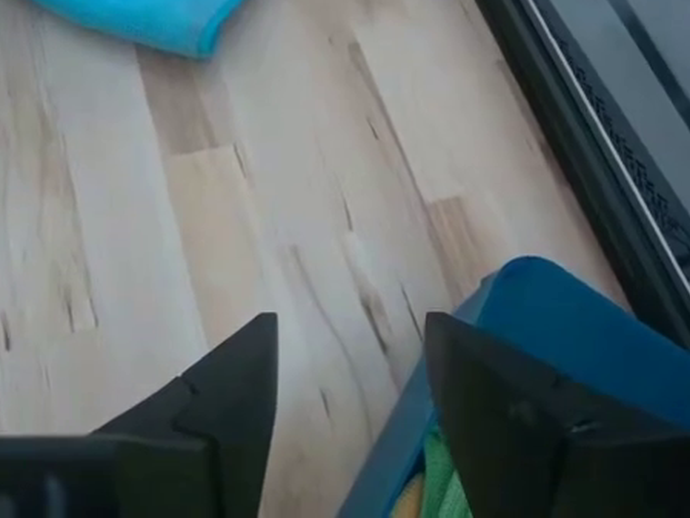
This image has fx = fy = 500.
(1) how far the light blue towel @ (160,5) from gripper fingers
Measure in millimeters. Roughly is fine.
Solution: 226
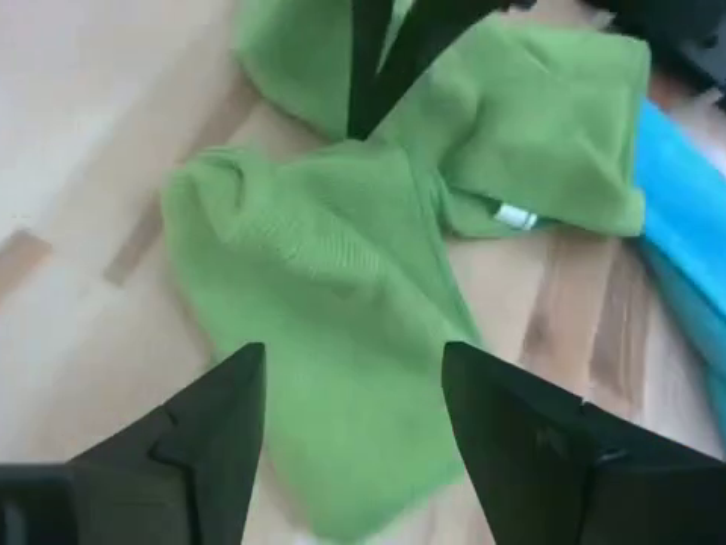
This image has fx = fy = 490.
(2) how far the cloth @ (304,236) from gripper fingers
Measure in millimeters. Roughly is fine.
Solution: 86
